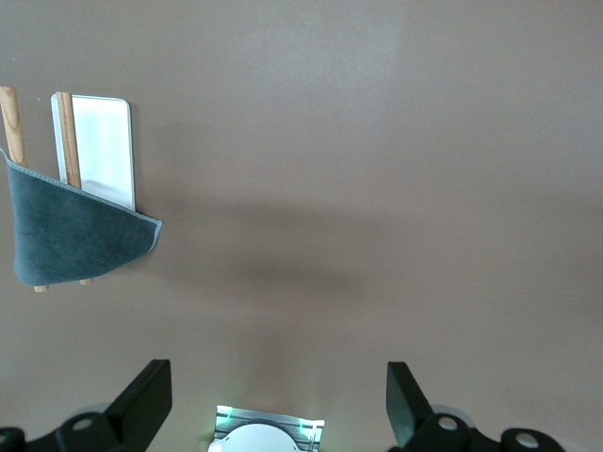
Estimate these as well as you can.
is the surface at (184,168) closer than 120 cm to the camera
Yes

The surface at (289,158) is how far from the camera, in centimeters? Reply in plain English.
Along the camera's viewing axis, the surface at (289,158) is 52.6 cm out.

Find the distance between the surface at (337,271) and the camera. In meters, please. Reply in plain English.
The camera is separated from the surface at (337,271) by 0.575 m.

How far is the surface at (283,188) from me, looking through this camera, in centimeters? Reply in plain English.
The range from the camera to the surface at (283,188) is 53.9 cm.

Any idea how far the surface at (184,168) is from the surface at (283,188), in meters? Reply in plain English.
distance from the surface at (184,168) to the surface at (283,188) is roughly 0.148 m

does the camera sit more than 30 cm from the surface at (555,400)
Yes

